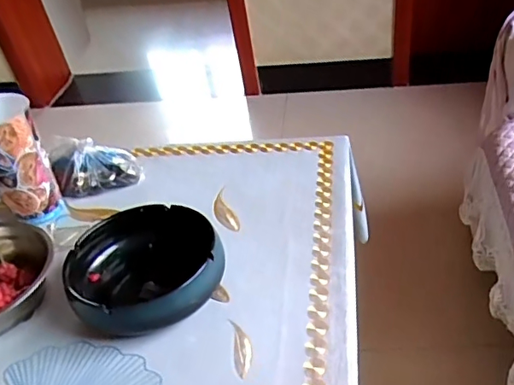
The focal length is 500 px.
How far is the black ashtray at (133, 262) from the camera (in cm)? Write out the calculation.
Edges: (62, 267), (225, 267)
Real size ≈ 17.8 cm
Apparent size = 225 - 62 = 163 px
Distance = focal length · real size / apparent size = 500 · 17.8 / 163 = 54.6 cm
